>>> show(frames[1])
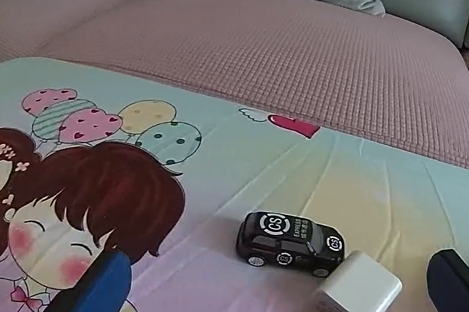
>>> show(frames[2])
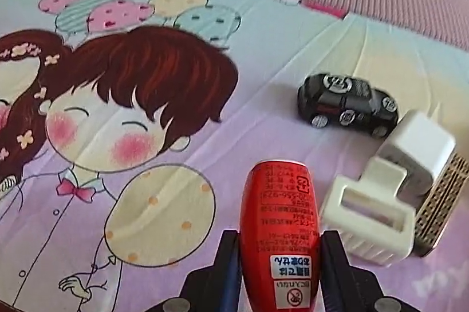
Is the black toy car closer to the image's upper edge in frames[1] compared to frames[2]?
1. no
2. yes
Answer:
1.
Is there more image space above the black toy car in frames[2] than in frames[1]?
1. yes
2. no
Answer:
2.
